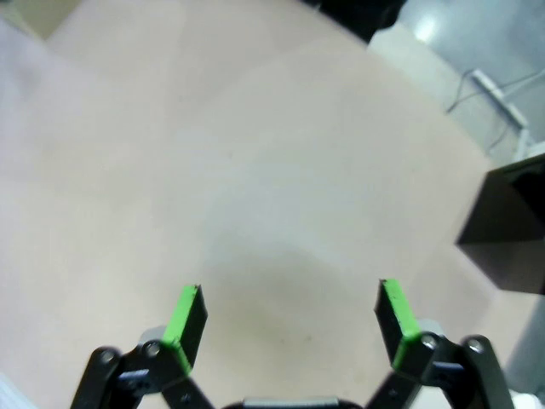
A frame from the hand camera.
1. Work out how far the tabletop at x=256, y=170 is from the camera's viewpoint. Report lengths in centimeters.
approx. 30 cm
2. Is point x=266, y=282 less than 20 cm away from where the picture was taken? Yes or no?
no
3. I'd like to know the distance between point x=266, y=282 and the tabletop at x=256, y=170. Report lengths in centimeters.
approx. 11 cm
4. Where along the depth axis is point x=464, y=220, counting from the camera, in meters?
approx. 0.32 m
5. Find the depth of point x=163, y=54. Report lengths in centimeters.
approx. 30 cm
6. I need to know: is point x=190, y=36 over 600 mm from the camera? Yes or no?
no
